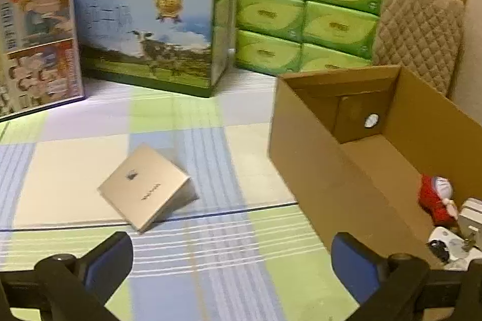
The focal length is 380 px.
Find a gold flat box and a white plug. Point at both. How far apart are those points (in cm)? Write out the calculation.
Gold flat box: at (147, 187), depth: about 43.2 cm
White plug: at (481, 225), depth: about 35.6 cm
Difference in the image plane: about 38.6 cm
Depth difference = 43.2 - 35.6 = 7.6 cm
Distance = sqrt(difference in the image plane^2 + depth difference^2) = sqrt(38.6^2 + 7.6^2) = 39.3 cm
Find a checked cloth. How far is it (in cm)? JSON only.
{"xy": [41, 180], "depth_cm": 45.8}
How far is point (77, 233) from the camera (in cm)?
40.0
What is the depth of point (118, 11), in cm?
57.9
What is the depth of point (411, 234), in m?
0.26
